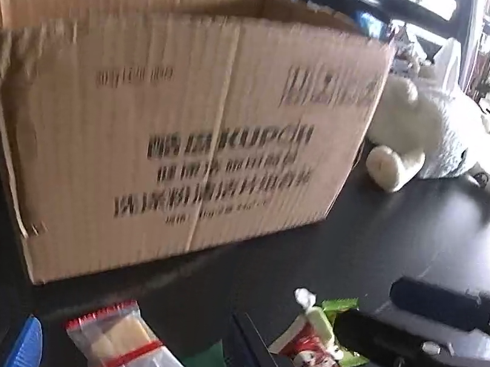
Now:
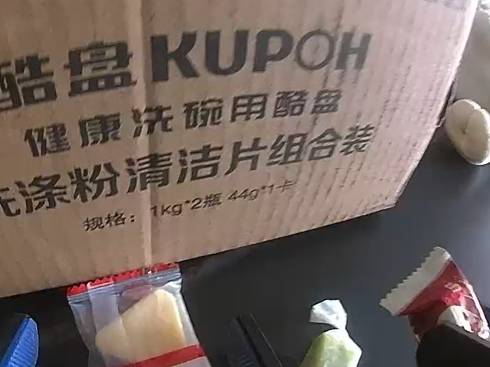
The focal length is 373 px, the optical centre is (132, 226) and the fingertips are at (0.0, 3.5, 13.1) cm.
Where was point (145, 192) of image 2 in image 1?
[199, 203]
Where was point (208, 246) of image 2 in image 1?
[220, 238]
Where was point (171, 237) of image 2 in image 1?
[203, 232]
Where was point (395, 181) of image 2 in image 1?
[325, 203]
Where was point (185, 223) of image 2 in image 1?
[212, 222]
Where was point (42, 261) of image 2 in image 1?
[133, 245]
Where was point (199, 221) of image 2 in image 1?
[219, 222]
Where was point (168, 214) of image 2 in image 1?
[206, 217]
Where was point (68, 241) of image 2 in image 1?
[152, 232]
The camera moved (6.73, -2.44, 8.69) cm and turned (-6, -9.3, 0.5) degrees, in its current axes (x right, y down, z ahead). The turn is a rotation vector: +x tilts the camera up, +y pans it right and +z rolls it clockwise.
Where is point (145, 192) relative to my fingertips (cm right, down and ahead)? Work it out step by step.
In image 1: (199, 203)
Lens distortion: small
With the camera's turn undone = (199, 203) rotated by (6, 9.3, -0.5) degrees = (265, 160)
Disparity in x = 265 − 145 = 120 px
Pixels from centre = 265 − 132 = 133 px
Depth = (focal length × move right − pixels from centre × move ahead) / disparity = (373 × 6.73 − 133 × 8.69) / 120 = (2510.29 − 1155.77) / 120 = 1354.52 / 120 = 11.3 cm
Right of the camera = (x − centre x) × depth / focal length = (145 − 132) × 11.3 / 373 = 0.4 cm
Down from the camera = (y − centre y) × depth / focal length = (192 − 226) × 11.3 / 373 = -1.0 cm
From the fingertips = (right, down, depth) − fingertips = (0.4, -1.0, 11.3) − (0.0, 3.5, 13.1) = (0.4, -4.5, -1.8) cm
Between the fingers? no
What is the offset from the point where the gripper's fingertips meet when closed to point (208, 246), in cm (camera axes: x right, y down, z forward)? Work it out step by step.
In image 1: (220, 238)
Lens distortion: small
With the camera's turn undone = (220, 238) rotated by (6, 9.3, -0.5) degrees = (287, 197)
Disparity in x = 287 − 208 = 79 px
Pixels from centre = 287 − 132 = 155 px
Depth = (focal length × move right − pixels from centre × move ahead) / disparity = (373 × 6.73 − 155 × 8.69) / 79 = (2510.29 − 1346.95) / 79 = 1163.34 / 79 = 14.7 cm
Right of the camera = (x − centre x) × depth / focal length = (208 − 132) × 14.7 / 373 = 3.0 cm
Down from the camera = (y − centre y) × depth / focal length = (246 − 226) × 14.7 / 373 = 0.8 cm
From the fingertips = (right, down, depth) − fingertips = (3.0, 0.8, 14.7) − (0.0, 3.5, 13.1) = (3.0, -2.7, 1.6) cm
Between the fingers? no
